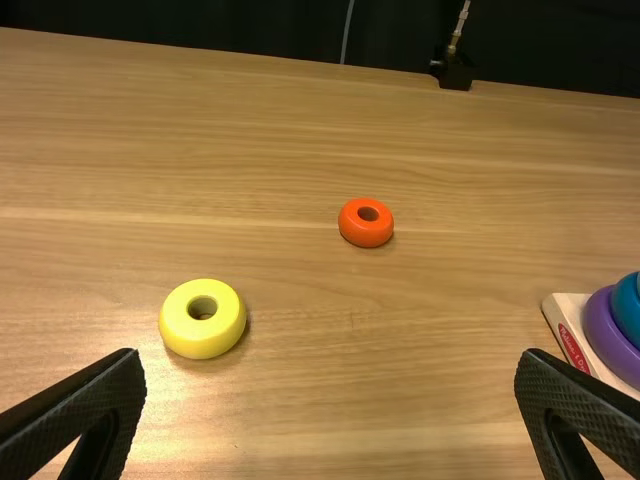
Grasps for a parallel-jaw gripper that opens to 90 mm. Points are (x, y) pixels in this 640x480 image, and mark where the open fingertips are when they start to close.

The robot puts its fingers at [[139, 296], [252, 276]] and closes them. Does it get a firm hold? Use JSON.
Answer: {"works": false, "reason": "slips"}

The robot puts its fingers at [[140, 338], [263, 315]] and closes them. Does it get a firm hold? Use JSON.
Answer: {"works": true}

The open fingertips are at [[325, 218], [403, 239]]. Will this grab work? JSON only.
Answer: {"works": true}

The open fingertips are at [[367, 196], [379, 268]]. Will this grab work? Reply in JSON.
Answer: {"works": true}

